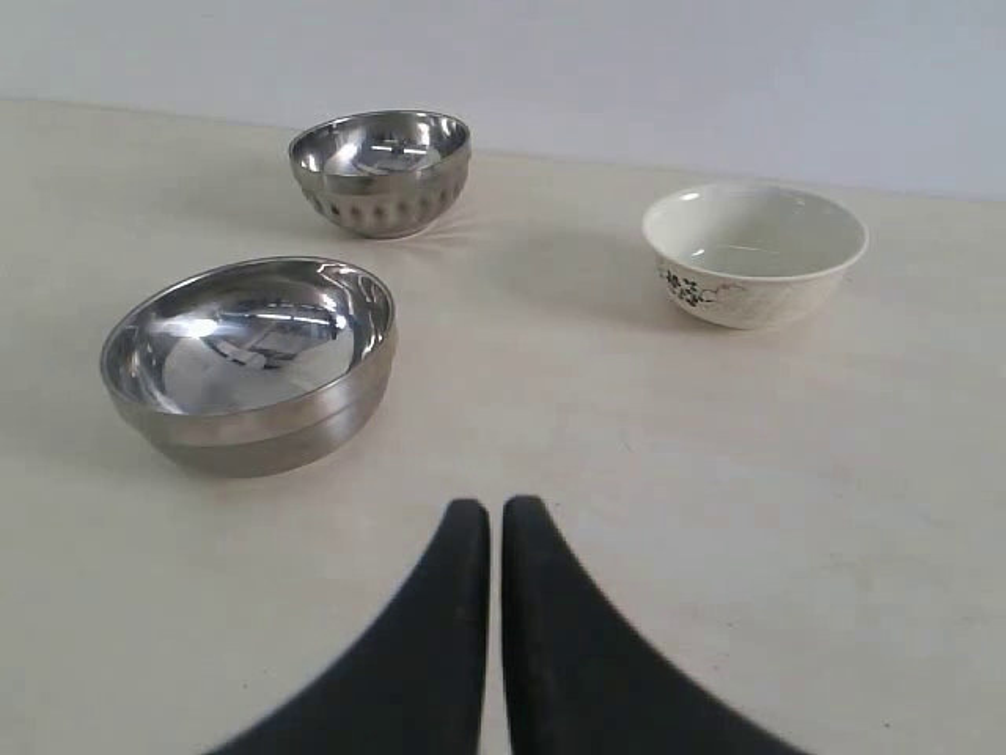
What's the z-distance of the plain steel bowl at (x=249, y=368) from the camera, in centimetres? -> 42.3 centimetres.
Estimate depth: the white bowl at (x=752, y=255). Measure in centimetres. -> 51.5 centimetres.
What's the actual width across the white bowl at (x=752, y=255), in centimetres? -> 10.8 centimetres.
